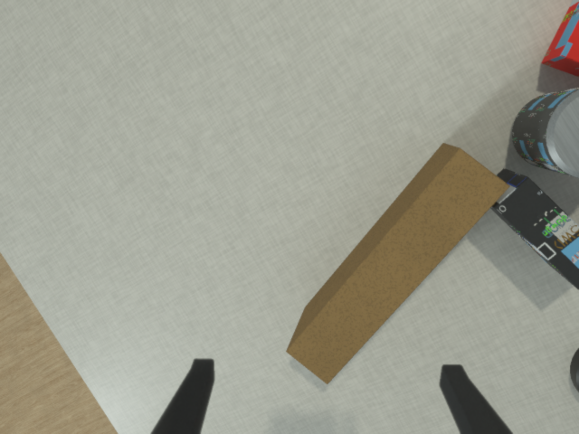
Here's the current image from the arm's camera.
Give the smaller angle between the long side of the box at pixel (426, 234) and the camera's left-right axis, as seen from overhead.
53°

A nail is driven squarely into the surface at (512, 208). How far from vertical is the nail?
0°

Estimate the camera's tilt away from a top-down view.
16°

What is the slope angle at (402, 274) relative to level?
0°

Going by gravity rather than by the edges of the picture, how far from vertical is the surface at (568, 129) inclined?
90°

